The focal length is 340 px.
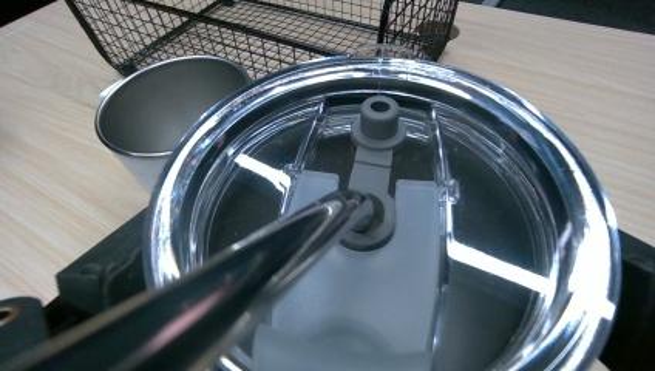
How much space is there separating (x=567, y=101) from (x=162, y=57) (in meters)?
0.437

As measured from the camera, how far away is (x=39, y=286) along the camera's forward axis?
0.231 meters

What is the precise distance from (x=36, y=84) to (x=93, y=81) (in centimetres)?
6.7

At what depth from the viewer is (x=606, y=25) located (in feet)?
5.004

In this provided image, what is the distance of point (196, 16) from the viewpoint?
0.248m

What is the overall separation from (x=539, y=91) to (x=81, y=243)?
1.390ft

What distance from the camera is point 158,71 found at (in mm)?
208

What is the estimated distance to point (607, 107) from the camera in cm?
31.0

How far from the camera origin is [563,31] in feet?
1.283

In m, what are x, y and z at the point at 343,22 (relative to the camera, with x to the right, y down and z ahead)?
(0.021, -0.207, 0.426)

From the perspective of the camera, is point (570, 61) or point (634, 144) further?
point (570, 61)

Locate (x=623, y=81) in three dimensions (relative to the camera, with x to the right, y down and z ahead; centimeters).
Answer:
(29.5, -10.4, 33.2)

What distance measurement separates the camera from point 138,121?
20.6 cm

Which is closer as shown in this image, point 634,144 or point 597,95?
point 634,144

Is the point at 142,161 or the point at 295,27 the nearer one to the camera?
the point at 142,161

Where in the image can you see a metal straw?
[232, 279]

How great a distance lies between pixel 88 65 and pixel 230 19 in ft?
0.596

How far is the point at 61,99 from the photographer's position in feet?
1.184
